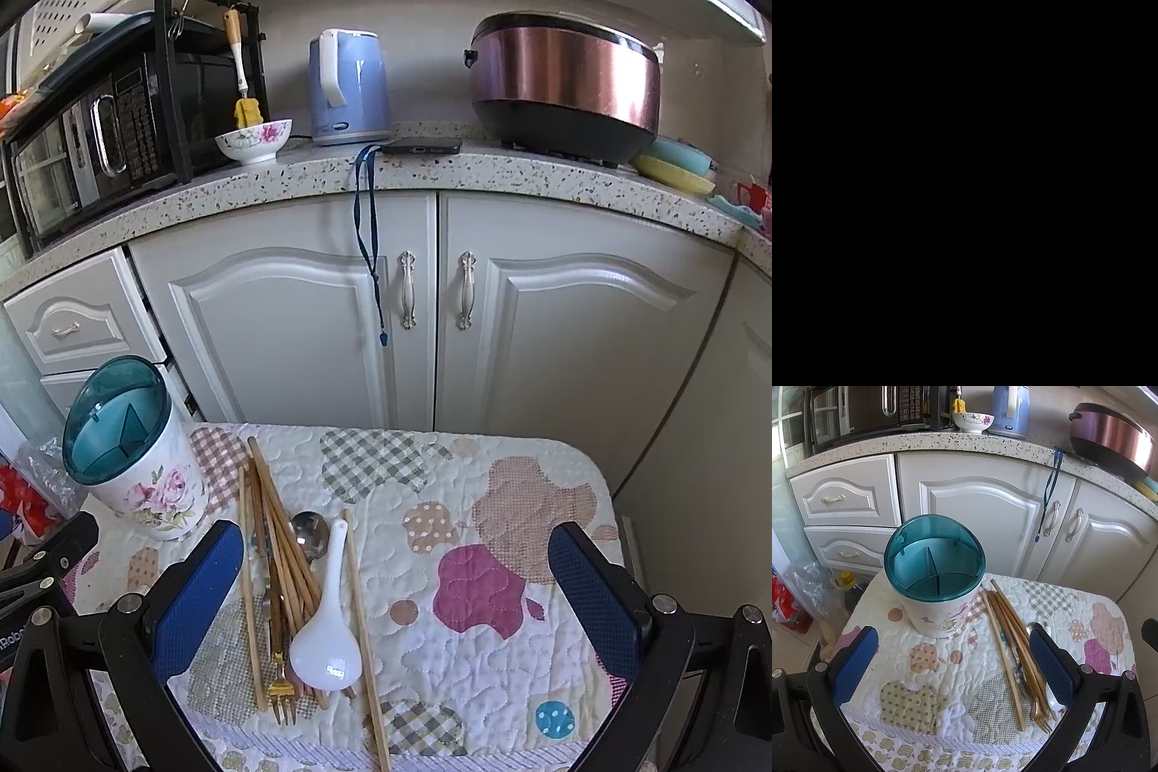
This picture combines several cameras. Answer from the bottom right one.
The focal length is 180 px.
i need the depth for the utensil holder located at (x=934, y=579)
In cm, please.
approximately 22.6 centimeters
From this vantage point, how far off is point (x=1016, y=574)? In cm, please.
approximately 59.4 centimeters
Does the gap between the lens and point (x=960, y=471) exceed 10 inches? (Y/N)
Y
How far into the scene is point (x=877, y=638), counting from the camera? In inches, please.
approximately 4.1 inches
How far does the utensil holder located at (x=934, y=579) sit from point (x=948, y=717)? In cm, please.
approximately 18.5 centimeters
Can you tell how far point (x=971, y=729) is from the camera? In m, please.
approximately 0.180 meters
